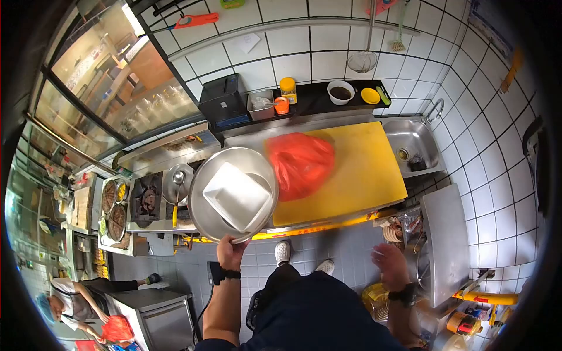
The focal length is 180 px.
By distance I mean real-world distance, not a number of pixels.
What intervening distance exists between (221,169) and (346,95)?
59.5cm

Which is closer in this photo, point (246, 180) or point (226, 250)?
point (226, 250)

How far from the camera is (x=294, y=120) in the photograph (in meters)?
0.865

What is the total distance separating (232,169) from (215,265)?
36.8 cm

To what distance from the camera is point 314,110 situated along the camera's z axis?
72.7 cm

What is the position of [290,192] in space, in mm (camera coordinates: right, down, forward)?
(54, 74, 654)

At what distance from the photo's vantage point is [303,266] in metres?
1.257

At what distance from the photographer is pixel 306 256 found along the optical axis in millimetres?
1296

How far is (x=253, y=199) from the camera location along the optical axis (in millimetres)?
691

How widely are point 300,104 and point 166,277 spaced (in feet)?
6.407

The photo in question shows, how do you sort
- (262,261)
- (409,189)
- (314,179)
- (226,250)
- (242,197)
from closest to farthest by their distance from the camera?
(226,250)
(314,179)
(242,197)
(409,189)
(262,261)

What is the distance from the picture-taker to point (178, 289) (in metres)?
1.296

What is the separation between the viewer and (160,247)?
3.451 feet

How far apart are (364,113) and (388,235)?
2.662ft

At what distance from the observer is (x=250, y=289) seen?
126.1cm

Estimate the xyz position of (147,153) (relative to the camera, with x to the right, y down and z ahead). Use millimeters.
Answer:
(-740, -108, 842)

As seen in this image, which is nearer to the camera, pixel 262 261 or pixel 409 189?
pixel 409 189

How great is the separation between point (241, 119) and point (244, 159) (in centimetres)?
16.5

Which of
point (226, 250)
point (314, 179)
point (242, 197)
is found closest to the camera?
point (226, 250)

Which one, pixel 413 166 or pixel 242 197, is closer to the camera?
pixel 242 197

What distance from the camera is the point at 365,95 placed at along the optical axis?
65.6 cm

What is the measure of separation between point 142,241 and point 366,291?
1.672 metres

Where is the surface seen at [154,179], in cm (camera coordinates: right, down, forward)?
(-72.4, 4.4, 89.9)
